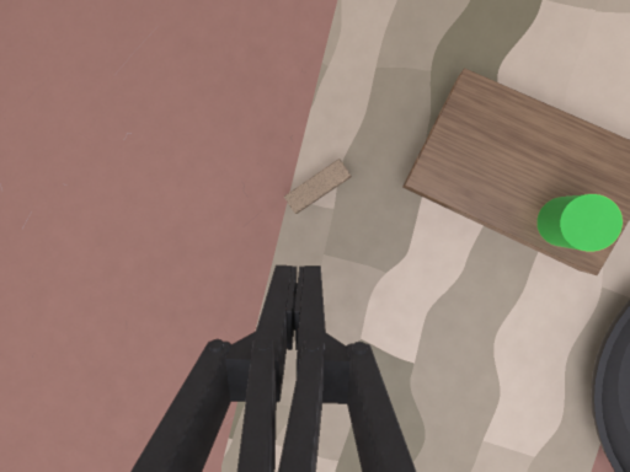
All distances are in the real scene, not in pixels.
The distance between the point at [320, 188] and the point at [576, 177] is 18 centimeters.
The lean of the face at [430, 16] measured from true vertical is 90°.
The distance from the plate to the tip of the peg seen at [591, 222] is 3 centimeters.
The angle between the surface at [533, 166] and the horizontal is 0°.
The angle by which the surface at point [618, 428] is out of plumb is 68°.
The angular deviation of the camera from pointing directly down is 8°.
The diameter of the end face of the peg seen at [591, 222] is 3 centimeters.
